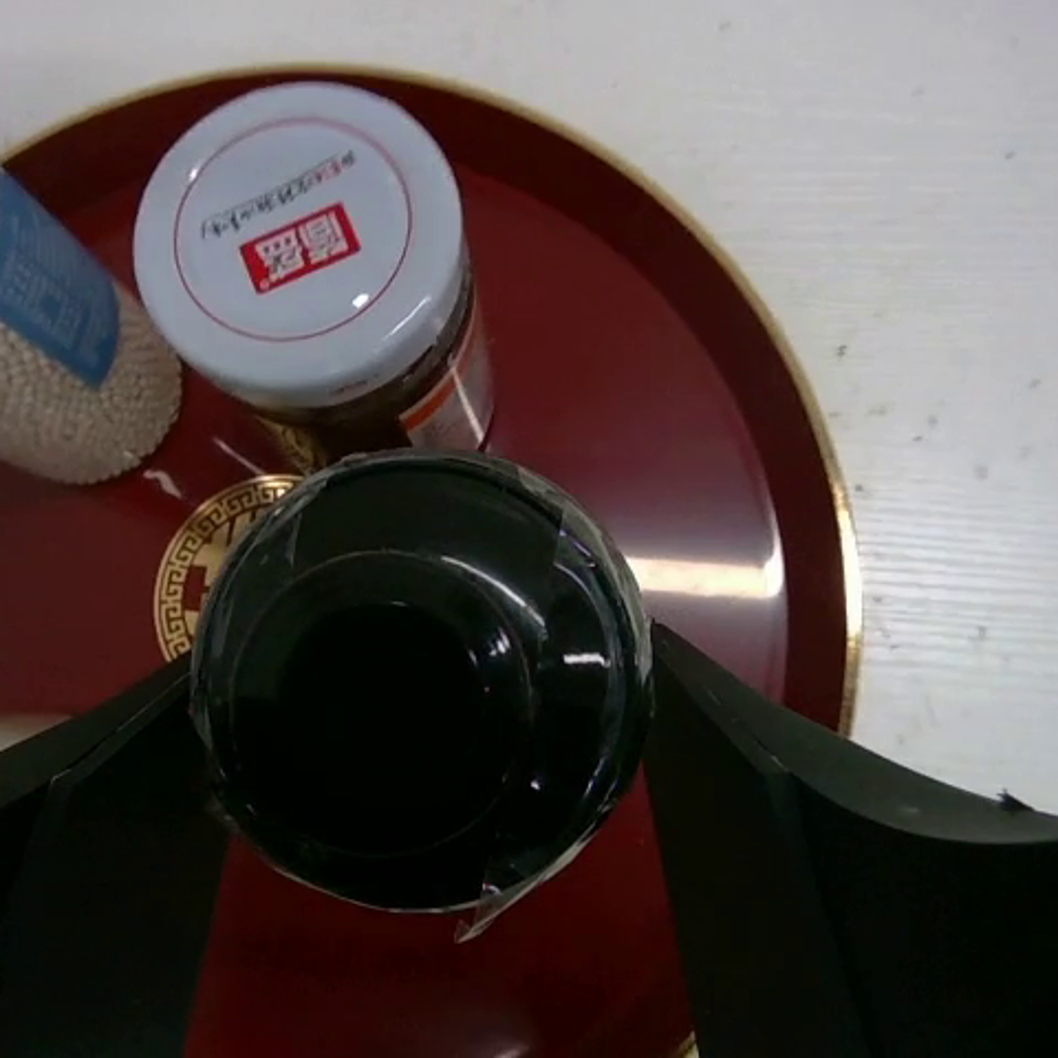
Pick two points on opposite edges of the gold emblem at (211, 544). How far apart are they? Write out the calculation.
True span ≈ 5.1 cm
Endpoints: (157, 631), (254, 478)
Apparent span = √((254 - 157)² + (631 - 478)²) = 181 px
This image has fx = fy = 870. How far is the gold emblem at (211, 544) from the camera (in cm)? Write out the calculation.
Distance from the camera = focal length × true span / apparent span = 870 × 5.1 / 181 = 24.5 cm
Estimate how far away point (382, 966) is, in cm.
22.3
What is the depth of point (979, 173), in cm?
25.3
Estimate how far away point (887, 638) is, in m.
0.231
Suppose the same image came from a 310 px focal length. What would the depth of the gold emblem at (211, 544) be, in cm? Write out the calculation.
Distance from the camera = focal length × true span / apparent span = 310 × 5.1 / 181 = 8.7 cm
